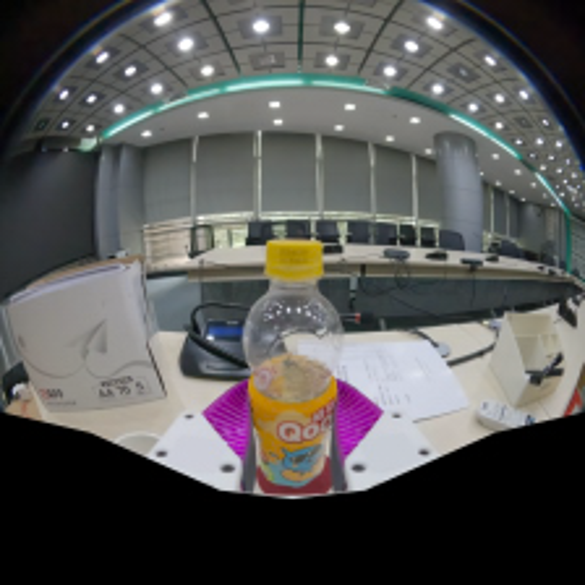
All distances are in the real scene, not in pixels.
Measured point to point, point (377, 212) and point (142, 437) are 586 cm apart.
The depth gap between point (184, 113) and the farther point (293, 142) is 176 cm.
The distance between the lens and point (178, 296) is 308 cm.
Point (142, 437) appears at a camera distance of 15 cm.
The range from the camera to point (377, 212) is 514 cm.
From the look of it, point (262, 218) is 474 cm from the camera.
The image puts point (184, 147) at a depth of 386 cm.
